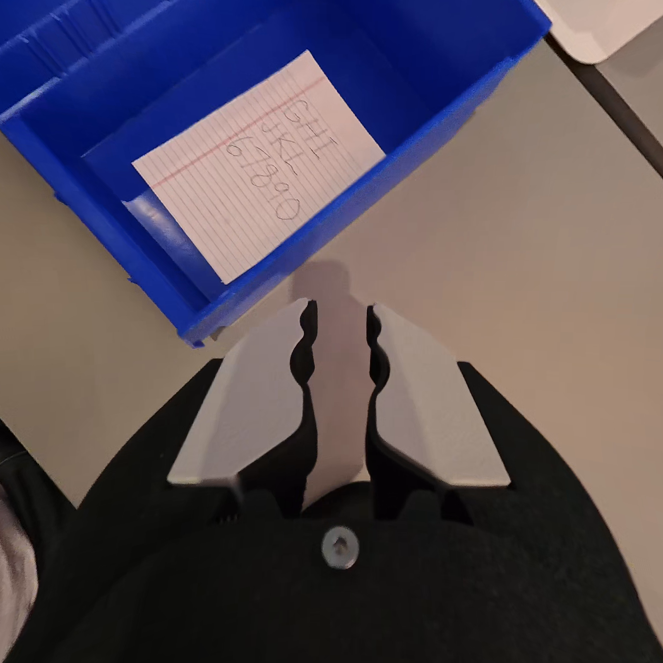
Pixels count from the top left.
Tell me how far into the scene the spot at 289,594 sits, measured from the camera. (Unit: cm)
about 4.4 cm
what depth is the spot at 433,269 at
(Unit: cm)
about 27.3 cm
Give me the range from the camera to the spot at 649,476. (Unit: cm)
about 26.8 cm
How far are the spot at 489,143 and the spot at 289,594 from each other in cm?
about 35.2 cm
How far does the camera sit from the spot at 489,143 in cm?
about 28.2 cm
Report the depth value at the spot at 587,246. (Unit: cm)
about 28.0 cm
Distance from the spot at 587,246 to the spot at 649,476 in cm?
about 21.3 cm
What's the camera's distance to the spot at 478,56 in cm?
about 21.9 cm
